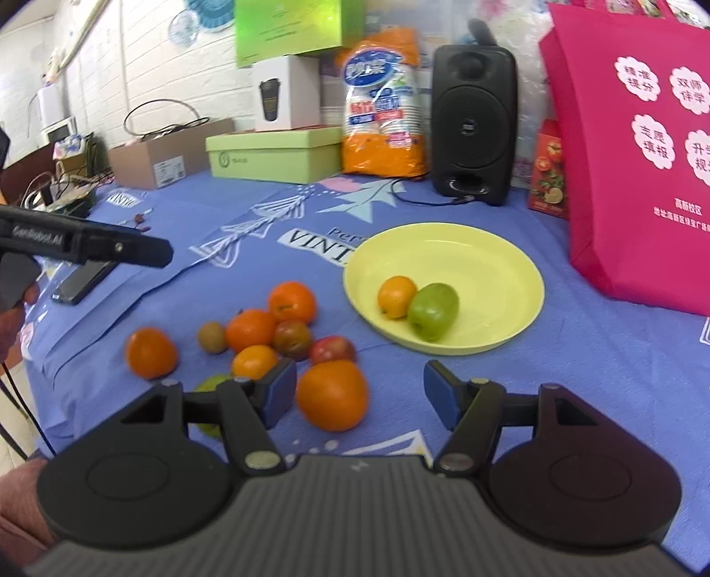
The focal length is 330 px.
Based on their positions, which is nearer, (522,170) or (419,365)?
(419,365)

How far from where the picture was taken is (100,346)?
0.250 meters

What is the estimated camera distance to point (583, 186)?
280 millimetres

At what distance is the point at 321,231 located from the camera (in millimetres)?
402

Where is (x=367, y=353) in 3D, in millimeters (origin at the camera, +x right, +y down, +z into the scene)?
(7, 51, 243)

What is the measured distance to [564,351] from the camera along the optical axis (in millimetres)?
226

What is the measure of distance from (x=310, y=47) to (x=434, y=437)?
1.963 feet

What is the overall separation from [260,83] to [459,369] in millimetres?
606

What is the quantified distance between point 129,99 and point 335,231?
4.014 ft

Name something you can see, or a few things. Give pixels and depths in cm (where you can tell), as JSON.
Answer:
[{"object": "pink bag", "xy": [639, 147]}, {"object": "black speaker", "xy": [474, 124], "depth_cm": 39.2}]

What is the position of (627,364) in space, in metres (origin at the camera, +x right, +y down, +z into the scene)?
(0.225, 0.066, 0.201)

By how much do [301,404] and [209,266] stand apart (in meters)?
0.239

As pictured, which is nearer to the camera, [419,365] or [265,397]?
[265,397]

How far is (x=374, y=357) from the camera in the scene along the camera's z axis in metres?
0.240

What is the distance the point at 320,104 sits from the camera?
612 millimetres

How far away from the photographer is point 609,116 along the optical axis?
10.03 inches

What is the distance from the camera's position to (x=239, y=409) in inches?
2.93

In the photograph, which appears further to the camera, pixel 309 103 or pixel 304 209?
pixel 309 103
